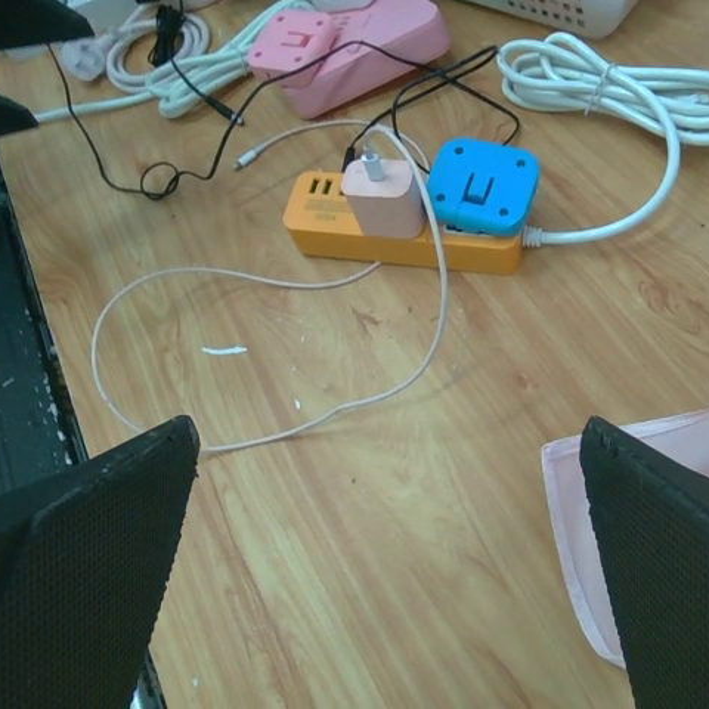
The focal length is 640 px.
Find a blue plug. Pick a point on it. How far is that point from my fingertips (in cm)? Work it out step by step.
Where the fingertips would meet: pixel (386, 434), depth ~ 14.9 cm
Blue plug: pixel (485, 173), depth ~ 39.0 cm
Forward = object depth - fingertip depth = 39.0 - 14.9 = 24.1 cm
Right of the fingertips ~ 5.1 cm
Down from the fingertips ~ -12.8 cm
Straight-line distance = sqrt(forward**2 + right**2 + down**2) = sqrt(24.1**2 + 5.1**2 + (-12.8)**2) = 27.8 cm
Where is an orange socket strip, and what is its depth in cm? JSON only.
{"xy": [319, 220], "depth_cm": 42.1}
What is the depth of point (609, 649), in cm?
30.5
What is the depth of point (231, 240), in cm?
47.6
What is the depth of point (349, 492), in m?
0.37
